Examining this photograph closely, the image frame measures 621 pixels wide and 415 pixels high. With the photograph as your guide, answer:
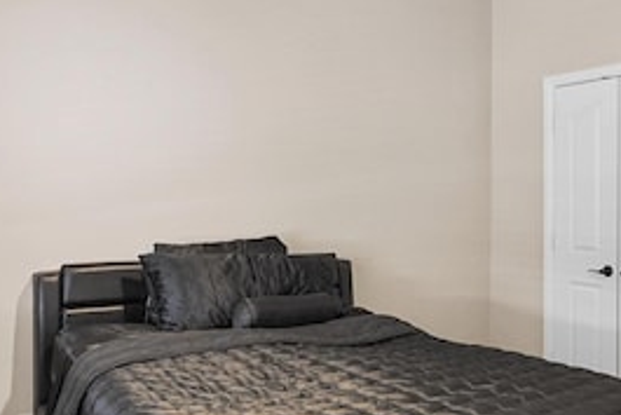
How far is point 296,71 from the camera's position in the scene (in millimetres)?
4041

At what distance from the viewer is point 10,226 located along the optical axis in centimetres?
327

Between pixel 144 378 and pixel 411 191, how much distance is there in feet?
8.14

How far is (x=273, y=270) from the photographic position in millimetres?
3348

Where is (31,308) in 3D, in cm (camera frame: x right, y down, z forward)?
(-122, 44, 330)

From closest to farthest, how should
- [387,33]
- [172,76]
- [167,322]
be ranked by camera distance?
[167,322] < [172,76] < [387,33]

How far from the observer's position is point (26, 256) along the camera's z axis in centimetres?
330

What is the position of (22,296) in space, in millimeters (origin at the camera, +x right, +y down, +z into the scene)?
(-1254, 388, 3293)

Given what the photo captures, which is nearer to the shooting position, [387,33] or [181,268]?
[181,268]

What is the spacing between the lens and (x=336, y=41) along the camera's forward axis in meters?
4.19

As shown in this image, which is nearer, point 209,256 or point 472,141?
point 209,256

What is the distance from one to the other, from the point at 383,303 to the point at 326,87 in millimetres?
1320

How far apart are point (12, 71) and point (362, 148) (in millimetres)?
1912

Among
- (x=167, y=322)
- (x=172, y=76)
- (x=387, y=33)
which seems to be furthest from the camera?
(x=387, y=33)

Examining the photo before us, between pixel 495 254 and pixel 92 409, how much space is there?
10.1 feet

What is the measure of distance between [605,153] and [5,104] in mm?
3085

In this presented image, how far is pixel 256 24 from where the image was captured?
391 cm

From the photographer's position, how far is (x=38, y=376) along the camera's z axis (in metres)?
3.22

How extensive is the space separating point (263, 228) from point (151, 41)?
1.11 m

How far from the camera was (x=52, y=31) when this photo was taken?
335 cm

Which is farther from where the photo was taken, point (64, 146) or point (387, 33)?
point (387, 33)

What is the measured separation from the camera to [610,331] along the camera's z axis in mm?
3996

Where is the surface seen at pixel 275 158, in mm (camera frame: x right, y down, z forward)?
(-182, -270, 3973)
